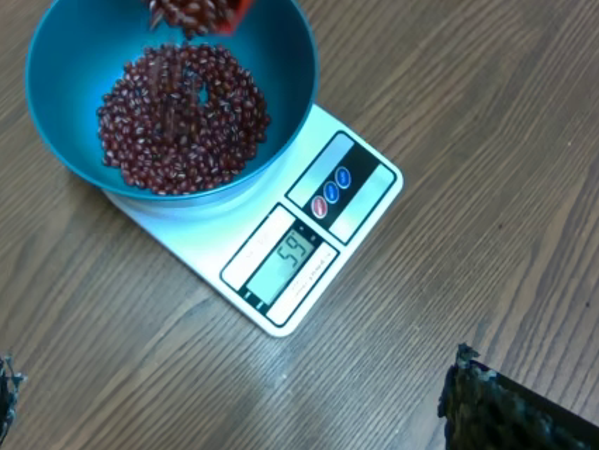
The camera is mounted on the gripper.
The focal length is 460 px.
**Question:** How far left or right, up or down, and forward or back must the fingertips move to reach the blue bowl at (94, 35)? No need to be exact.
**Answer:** left 9 centimetres, up 5 centimetres, forward 25 centimetres

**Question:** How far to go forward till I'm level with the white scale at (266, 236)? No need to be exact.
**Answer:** 20 centimetres

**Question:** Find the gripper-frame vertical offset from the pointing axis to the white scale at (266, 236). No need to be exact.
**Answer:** down 8 centimetres

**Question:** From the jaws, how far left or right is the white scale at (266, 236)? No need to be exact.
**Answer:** right 2 centimetres

